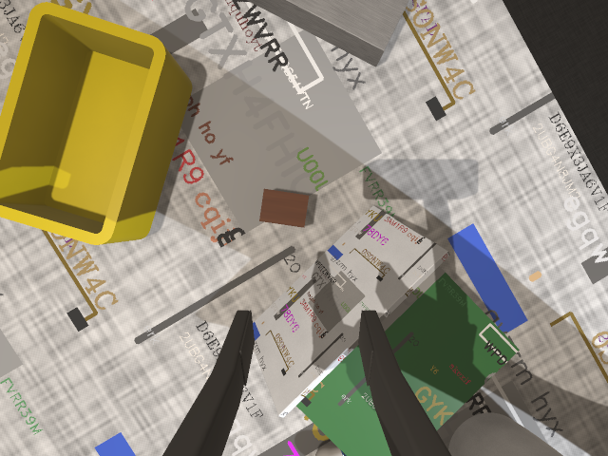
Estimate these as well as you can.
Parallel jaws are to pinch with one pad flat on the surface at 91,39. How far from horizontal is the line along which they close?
0 degrees
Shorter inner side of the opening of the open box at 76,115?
7 centimeters
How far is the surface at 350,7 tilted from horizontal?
0 degrees
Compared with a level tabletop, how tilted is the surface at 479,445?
83 degrees
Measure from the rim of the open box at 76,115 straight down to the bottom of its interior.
4 centimeters
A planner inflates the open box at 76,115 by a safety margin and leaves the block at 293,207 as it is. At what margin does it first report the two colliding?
8 centimeters
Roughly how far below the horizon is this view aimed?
88 degrees
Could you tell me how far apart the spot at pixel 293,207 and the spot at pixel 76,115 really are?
18 centimeters
